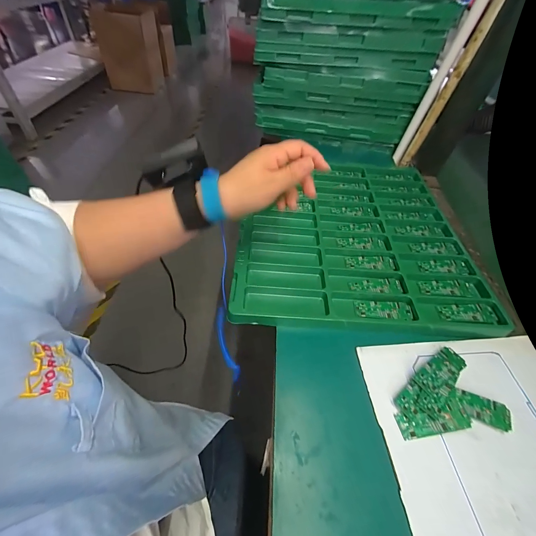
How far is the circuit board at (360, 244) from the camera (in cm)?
45.7
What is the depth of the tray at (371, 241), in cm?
47.6
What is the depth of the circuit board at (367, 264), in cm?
42.6
